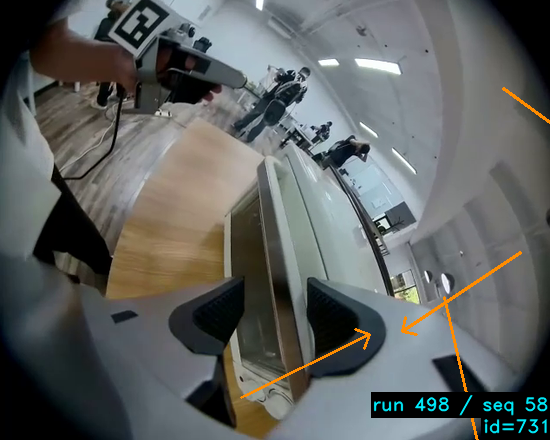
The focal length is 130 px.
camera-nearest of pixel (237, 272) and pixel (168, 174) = pixel (237, 272)
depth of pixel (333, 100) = 403.9 centimetres
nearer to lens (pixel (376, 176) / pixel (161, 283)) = pixel (161, 283)
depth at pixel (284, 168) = 14.4 centimetres
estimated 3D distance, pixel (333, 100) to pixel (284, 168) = 675.2 centimetres
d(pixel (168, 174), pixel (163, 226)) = 15.9 centimetres
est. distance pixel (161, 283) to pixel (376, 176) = 610.8 centimetres
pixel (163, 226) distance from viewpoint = 24.4 centimetres
